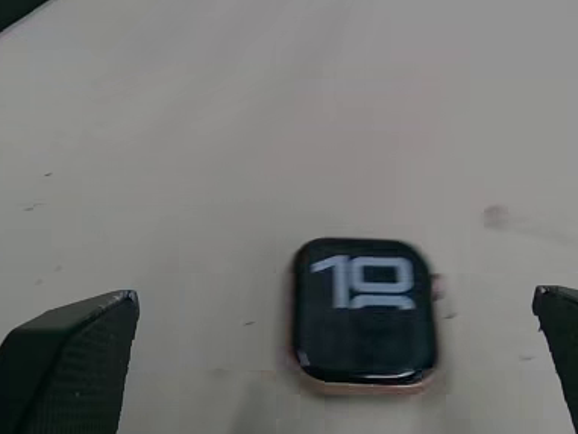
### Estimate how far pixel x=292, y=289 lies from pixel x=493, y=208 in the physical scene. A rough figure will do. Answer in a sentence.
As the crow flies, pixel x=493, y=208 to pixel x=292, y=289 is 7 centimetres.

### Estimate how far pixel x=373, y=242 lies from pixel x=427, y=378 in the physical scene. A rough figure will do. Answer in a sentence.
As the crow flies, pixel x=427, y=378 to pixel x=373, y=242 is 4 centimetres.

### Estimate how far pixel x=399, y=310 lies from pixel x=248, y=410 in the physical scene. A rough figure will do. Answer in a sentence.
As the crow flies, pixel x=248, y=410 to pixel x=399, y=310 is 4 centimetres.

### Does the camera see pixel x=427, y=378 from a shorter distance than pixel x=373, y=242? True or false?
true

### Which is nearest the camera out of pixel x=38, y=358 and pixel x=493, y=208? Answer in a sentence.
Between pixel x=38, y=358 and pixel x=493, y=208, the one closer to the camera is pixel x=38, y=358.

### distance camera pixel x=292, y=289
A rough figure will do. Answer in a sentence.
Measured from the camera, pixel x=292, y=289 is 15 centimetres away.

